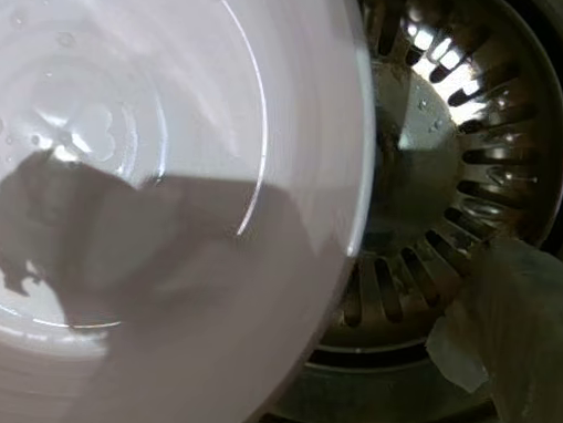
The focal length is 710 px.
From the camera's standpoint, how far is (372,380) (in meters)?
0.152

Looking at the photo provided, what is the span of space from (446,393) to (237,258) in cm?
5.2

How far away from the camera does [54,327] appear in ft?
0.477

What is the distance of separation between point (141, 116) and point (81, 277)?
0.036 meters

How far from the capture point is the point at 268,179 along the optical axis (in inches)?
5.57

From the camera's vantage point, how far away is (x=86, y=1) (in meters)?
0.138

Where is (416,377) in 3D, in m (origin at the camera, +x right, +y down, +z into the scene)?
(0.027, 0.034, 0.151)

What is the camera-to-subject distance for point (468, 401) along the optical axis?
0.504 ft

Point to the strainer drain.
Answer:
(462, 141)

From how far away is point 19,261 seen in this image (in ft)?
0.477

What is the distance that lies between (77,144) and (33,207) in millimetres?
17

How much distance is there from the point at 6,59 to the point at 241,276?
64mm

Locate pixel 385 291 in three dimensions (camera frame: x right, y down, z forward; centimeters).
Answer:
(2.1, 1.7, 15.4)

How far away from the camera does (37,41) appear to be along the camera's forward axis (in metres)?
0.139

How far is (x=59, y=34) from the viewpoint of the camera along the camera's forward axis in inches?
5.50
